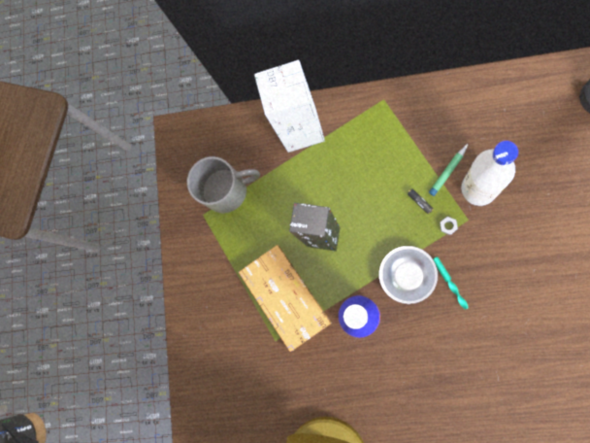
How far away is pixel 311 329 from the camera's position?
97.7 centimetres

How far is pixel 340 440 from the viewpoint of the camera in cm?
86.2

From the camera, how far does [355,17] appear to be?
1390 millimetres

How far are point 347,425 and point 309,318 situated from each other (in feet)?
0.60

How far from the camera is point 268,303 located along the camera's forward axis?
994mm

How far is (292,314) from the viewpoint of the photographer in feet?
3.23

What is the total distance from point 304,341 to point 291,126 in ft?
1.17

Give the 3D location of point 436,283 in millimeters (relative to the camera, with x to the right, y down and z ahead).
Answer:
(232, 101, 956)

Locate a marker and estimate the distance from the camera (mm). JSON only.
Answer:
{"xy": [447, 172], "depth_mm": 995}

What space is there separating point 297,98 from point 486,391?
1.826 ft

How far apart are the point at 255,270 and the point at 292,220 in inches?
8.10

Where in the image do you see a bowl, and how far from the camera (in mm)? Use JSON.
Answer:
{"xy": [409, 275], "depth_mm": 986}

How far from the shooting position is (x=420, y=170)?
1.01 meters

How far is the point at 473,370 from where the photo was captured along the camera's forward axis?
95.2cm

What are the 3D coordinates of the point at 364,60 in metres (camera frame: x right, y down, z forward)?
(0.197, -0.456, 1.636)

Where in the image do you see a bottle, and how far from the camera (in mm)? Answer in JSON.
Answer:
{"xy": [359, 316], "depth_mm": 767}

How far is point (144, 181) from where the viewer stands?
6.859 ft
